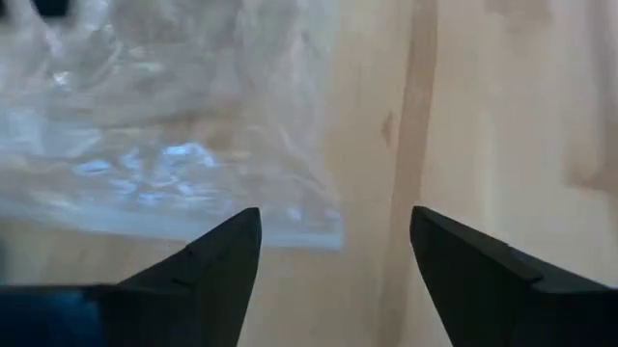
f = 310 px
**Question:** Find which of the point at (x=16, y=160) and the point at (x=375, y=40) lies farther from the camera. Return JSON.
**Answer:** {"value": "point at (x=375, y=40)"}

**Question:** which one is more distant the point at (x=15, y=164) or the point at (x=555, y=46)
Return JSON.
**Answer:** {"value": "point at (x=555, y=46)"}

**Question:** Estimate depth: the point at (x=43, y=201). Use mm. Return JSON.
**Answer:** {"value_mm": 122}

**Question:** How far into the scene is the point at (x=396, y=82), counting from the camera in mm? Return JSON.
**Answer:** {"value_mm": 168}

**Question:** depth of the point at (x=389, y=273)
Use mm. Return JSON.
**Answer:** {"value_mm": 133}

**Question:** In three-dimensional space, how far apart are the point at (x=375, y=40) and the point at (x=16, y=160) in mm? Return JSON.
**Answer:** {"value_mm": 177}

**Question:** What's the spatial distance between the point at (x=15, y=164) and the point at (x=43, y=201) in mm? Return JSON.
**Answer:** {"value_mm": 20}

